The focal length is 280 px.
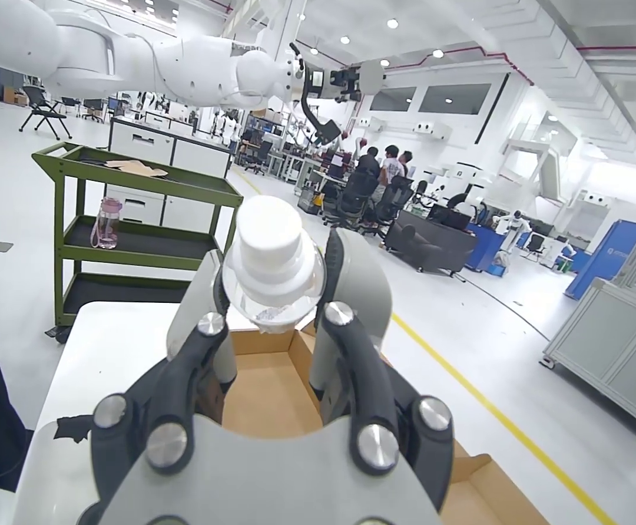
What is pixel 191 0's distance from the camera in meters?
5.18

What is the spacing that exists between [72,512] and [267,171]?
5.91m

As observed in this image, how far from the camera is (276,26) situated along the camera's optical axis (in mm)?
3909

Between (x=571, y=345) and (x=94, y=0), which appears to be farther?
(x=94, y=0)

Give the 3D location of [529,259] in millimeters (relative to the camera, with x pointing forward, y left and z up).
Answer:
(5966, -4244, 57)

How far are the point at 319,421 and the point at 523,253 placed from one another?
22.761 ft

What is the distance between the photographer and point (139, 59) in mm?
425

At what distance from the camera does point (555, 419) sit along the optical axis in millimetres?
1755

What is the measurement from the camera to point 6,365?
0.85 meters

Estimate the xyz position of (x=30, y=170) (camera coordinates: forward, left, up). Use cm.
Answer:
(227.4, 274.7, 87.7)

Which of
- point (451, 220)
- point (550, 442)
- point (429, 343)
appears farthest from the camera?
point (451, 220)

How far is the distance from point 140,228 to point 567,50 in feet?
16.89

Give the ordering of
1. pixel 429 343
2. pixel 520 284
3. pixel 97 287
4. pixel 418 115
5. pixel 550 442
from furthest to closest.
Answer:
pixel 418 115
pixel 520 284
pixel 429 343
pixel 550 442
pixel 97 287

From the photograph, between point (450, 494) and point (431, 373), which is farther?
point (431, 373)

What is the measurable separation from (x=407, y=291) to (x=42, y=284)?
108.43 inches

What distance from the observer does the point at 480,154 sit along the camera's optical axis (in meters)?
5.36

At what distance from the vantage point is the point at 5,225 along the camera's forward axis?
1.49m

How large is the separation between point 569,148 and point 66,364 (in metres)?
6.99

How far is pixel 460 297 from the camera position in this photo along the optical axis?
314.9cm

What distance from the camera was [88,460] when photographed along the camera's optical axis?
31.5cm

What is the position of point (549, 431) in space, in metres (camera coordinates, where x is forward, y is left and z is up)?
(1.639, -1.305, -0.952)

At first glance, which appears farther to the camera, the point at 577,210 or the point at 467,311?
the point at 577,210

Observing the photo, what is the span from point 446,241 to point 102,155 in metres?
3.40
